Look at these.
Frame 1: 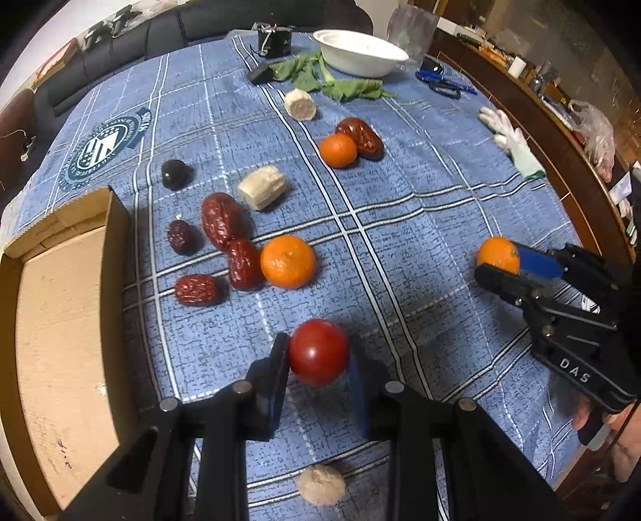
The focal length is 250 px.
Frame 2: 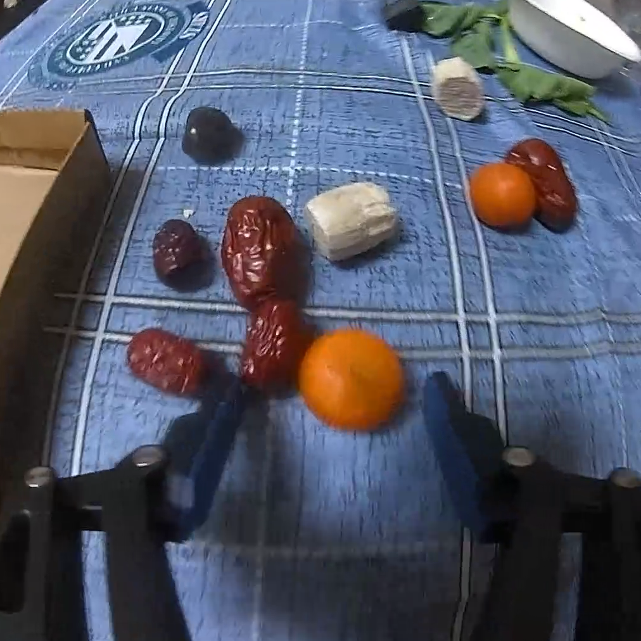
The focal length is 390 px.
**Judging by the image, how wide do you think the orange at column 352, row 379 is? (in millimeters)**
Just about 34 mm.

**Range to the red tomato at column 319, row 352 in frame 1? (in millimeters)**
101 mm from the camera.

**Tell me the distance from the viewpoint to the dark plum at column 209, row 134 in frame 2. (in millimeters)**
The dark plum at column 209, row 134 in frame 2 sits about 162 mm away.

